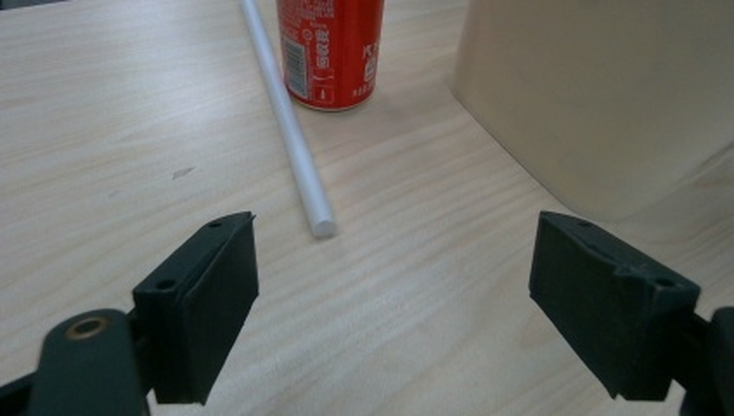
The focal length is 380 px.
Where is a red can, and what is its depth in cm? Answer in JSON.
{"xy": [329, 28], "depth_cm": 18.4}
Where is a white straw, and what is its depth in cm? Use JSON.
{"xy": [314, 198], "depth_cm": 18.0}
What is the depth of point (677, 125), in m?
0.145
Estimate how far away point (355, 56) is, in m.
0.201
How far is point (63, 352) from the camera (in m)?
0.055
